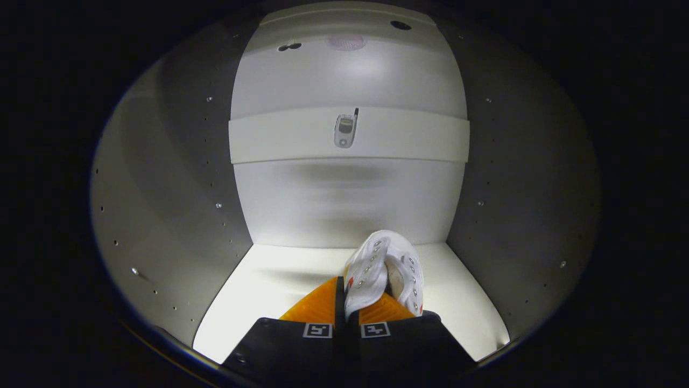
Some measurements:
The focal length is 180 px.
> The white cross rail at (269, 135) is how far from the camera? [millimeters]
~196 millimeters
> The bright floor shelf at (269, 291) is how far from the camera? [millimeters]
~177 millimeters
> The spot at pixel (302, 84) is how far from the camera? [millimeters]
~170 millimeters
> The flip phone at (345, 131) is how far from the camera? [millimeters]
~197 millimeters
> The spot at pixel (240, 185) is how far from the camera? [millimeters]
~225 millimeters
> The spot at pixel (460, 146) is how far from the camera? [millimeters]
~201 millimeters
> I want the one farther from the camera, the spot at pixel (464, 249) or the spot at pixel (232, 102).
The spot at pixel (464, 249)
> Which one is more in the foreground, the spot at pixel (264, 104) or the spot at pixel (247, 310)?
The spot at pixel (247, 310)
